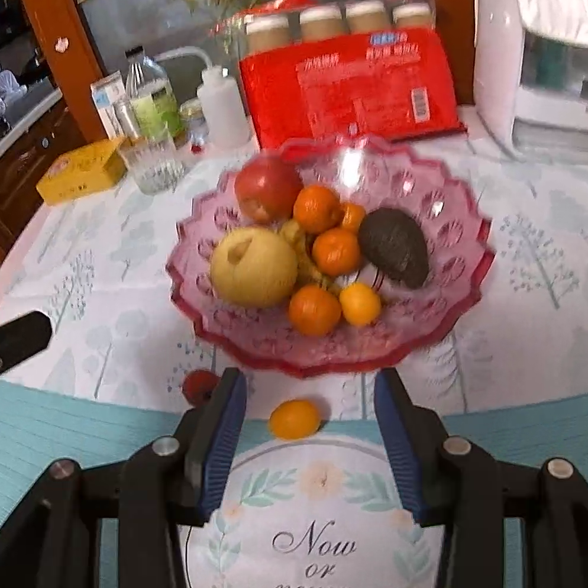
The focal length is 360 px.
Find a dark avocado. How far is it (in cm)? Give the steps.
Position in the image: (391, 239)
Opposite edges: (379, 270), (416, 221)
Span in pixels = √((416 − 379)² + (270 − 221)²) = 61 px
Actual span ≈ 5.2 cm
Depth = focal length × actual span / span in pixels = 360 × 5.2 / 61 = 30.7 cm
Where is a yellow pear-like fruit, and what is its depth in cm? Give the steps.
Position in the image: (254, 268)
Opposite edges: (210, 267), (297, 267)
Span in pixels = 297 − 210 = 87 px
Actual span ≈ 7.0 cm
Depth = focal length × actual span / span in pixels = 360 × 7.0 / 87 = 29.0 cm
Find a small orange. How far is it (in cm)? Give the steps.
Position in the image: (313, 309)
Opposite edges: (290, 299), (335, 324)
Span in pixels = √((335 − 290)² + (324 − 299)²) = 51 px
Actual span ≈ 4.0 cm
Depth = focal length × actual span / span in pixels = 360 × 4.0 / 51 = 28.2 cm
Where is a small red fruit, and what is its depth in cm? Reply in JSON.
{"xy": [267, 186], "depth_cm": 32.0}
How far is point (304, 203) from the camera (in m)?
0.317
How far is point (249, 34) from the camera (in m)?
0.367
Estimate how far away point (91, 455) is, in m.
0.262
